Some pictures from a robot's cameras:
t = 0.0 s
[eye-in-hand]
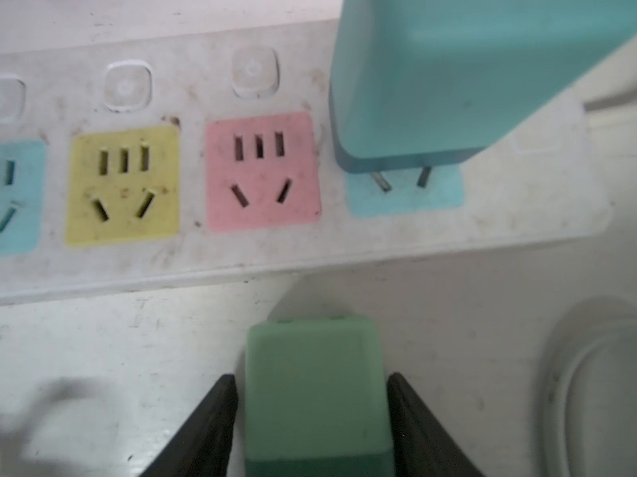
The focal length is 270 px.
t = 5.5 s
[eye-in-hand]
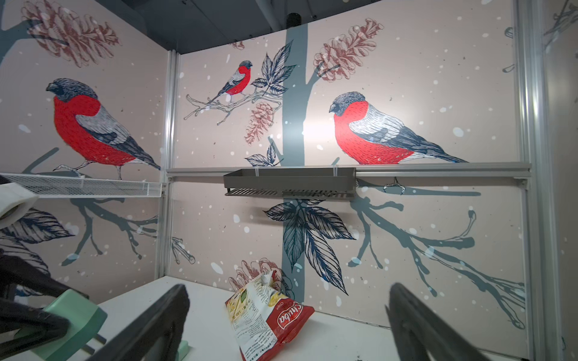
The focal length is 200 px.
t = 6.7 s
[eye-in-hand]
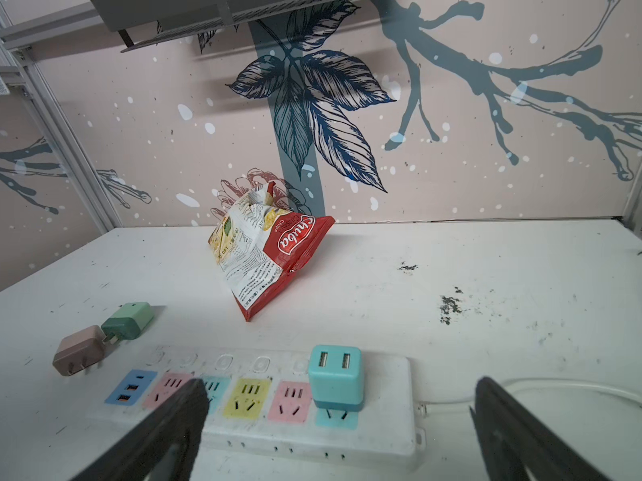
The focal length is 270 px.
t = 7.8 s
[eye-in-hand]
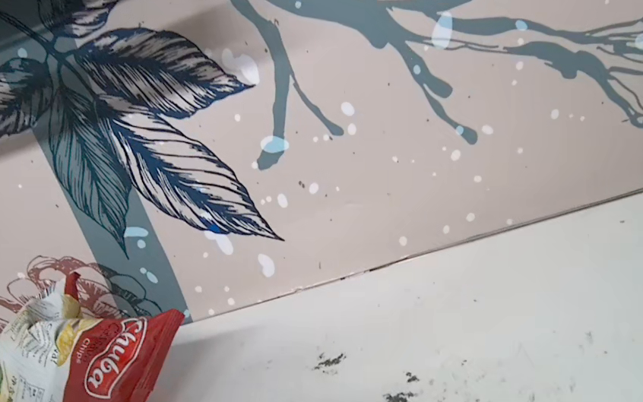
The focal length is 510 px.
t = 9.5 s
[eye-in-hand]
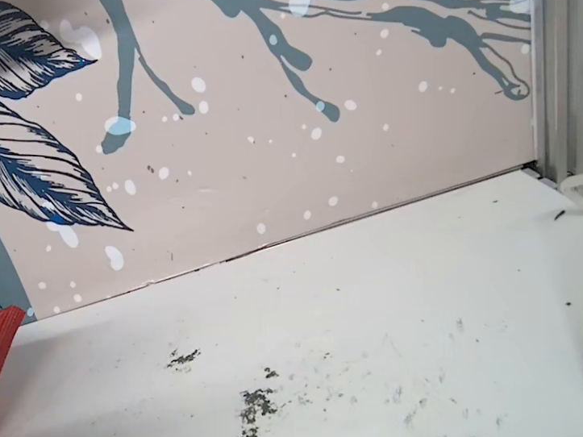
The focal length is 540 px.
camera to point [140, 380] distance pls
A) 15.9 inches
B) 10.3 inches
A) 15.9 inches
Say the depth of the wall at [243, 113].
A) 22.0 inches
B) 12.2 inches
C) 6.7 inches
A) 22.0 inches
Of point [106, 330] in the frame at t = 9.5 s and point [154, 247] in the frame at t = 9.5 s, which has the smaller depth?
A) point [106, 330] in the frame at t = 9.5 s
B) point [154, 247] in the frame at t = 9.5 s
A) point [106, 330] in the frame at t = 9.5 s
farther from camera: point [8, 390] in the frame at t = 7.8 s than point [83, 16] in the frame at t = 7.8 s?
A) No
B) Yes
A) No
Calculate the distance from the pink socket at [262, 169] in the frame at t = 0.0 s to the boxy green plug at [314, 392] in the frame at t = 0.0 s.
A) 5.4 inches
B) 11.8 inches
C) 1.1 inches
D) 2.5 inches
D) 2.5 inches
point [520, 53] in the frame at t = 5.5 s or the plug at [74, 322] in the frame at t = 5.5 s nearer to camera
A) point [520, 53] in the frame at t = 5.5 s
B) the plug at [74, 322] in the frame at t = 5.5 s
B) the plug at [74, 322] in the frame at t = 5.5 s
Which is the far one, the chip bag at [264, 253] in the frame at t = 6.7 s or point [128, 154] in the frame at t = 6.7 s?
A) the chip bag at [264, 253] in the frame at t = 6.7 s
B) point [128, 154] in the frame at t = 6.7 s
B) point [128, 154] in the frame at t = 6.7 s
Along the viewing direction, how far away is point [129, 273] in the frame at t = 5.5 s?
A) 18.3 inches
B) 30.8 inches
B) 30.8 inches
